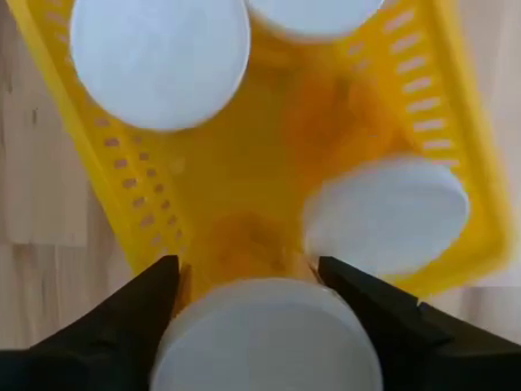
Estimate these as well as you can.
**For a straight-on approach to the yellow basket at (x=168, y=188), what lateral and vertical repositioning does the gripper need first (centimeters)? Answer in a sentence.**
To point right at the yellow basket, I need to shift 3.2 cm to the left and 0.8 cm up.

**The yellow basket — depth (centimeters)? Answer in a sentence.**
From where the picture was taken, the yellow basket is about 15.6 cm away.

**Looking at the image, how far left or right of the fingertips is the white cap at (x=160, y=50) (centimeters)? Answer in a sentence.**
The lateral move that lines the hand up with the white cap at (x=160, y=50) is 2.5 cm to the left.

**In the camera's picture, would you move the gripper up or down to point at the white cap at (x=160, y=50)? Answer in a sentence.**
To line up on the white cap at (x=160, y=50), the camera view shows the gripper should go up.

